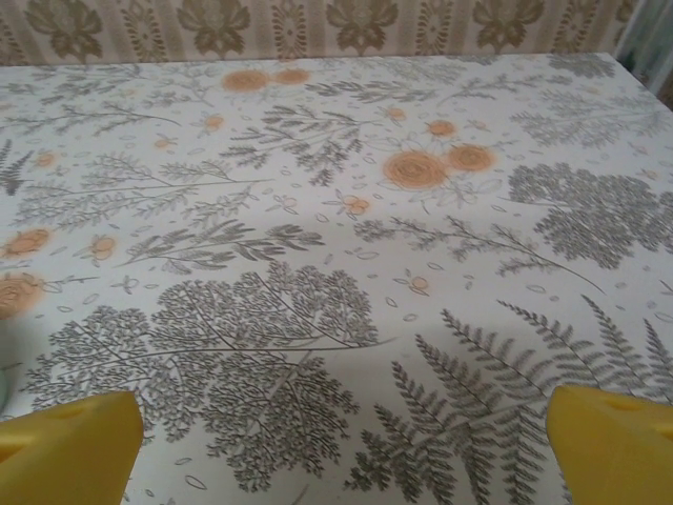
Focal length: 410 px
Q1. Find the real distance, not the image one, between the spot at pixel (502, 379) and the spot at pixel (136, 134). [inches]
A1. Measured in 3D, the distance from the spot at pixel (502, 379) to the spot at pixel (136, 134) is 11.5 inches.

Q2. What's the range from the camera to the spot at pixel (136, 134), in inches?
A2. From the lens, the spot at pixel (136, 134) is about 11.9 inches away.

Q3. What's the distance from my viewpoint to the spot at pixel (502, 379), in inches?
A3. Looking through the camera, the spot at pixel (502, 379) is about 6.9 inches away.

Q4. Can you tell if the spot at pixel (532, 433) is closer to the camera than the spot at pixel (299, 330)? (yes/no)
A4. yes

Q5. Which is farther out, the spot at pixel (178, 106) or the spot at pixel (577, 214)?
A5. Of the spot at pixel (178, 106) and the spot at pixel (577, 214), the one with the larger depth is the spot at pixel (178, 106).

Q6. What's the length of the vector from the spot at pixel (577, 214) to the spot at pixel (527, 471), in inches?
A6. The distance of the spot at pixel (577, 214) from the spot at pixel (527, 471) is about 6.2 inches.

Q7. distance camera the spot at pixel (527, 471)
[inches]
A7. The spot at pixel (527, 471) appears at a camera distance of 6.0 inches.

